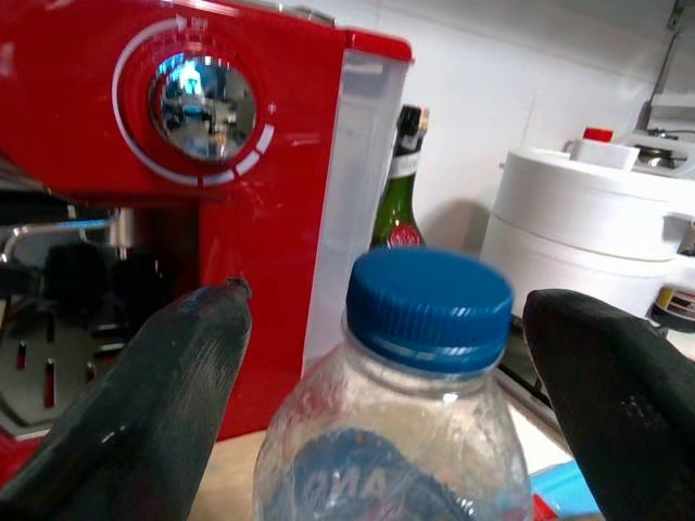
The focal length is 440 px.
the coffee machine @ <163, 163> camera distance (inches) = 8
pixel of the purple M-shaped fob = No purple M-shaped fob in view
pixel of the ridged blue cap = <430, 308>
